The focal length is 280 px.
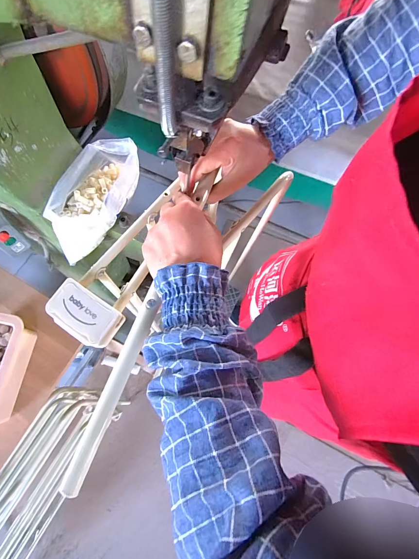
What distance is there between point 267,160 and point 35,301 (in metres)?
0.535

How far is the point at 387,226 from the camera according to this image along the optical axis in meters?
0.143

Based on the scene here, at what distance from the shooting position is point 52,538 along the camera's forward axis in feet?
3.249

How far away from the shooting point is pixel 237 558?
0.511 ft

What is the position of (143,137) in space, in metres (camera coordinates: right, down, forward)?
(-0.188, -0.383, 0.730)

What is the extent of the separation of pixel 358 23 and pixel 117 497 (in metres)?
1.443

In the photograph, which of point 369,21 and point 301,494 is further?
point 369,21

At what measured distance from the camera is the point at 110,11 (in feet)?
0.500

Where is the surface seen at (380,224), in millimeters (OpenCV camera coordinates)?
(80, -27, 147)

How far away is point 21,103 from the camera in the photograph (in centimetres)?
35.0

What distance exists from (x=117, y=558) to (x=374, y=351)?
1365 mm

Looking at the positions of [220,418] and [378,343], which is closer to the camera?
[378,343]

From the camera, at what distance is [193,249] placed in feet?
0.895

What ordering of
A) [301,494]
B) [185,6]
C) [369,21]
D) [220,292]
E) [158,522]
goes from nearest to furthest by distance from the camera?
[185,6]
[301,494]
[220,292]
[369,21]
[158,522]

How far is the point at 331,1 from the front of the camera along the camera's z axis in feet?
3.328

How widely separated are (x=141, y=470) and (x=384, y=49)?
1356 mm

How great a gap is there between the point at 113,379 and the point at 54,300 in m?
0.121

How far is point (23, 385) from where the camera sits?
0.501 meters

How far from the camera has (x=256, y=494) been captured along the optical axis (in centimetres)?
16.9

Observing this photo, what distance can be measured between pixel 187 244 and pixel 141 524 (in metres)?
1.254

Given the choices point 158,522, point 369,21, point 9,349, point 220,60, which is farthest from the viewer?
point 158,522

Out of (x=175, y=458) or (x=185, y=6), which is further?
(x=175, y=458)

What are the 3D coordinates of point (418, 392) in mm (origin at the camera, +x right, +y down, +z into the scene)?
(99, 55, 152)
